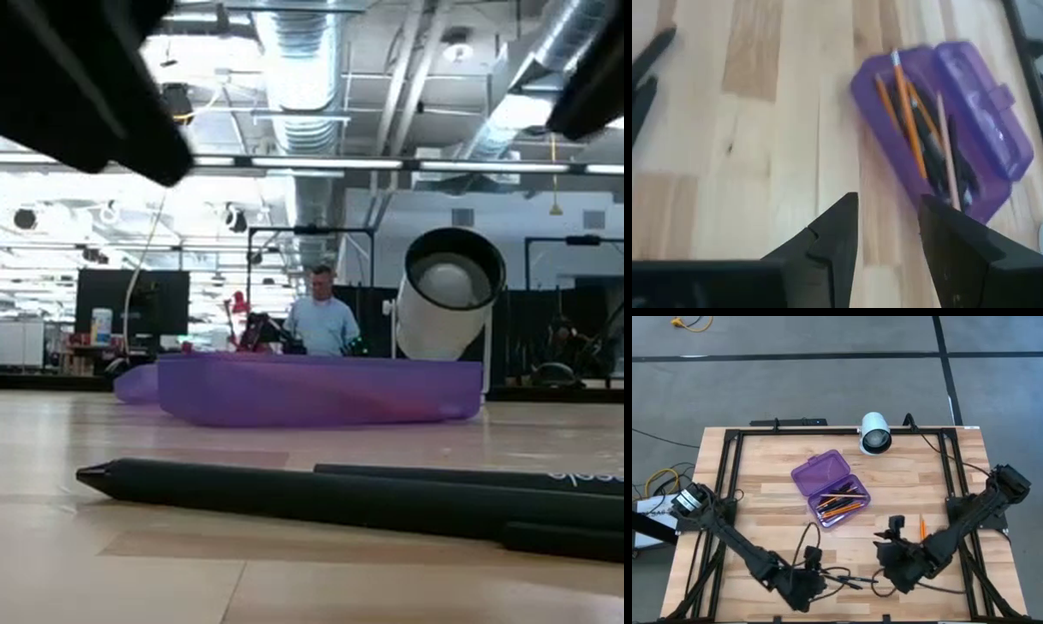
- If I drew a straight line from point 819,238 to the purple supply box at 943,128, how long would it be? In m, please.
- 0.305 m
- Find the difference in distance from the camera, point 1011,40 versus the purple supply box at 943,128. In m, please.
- 0.225 m
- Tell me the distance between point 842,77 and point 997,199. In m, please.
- 0.237 m
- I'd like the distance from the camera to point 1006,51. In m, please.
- 0.533 m
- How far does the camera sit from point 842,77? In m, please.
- 0.314 m
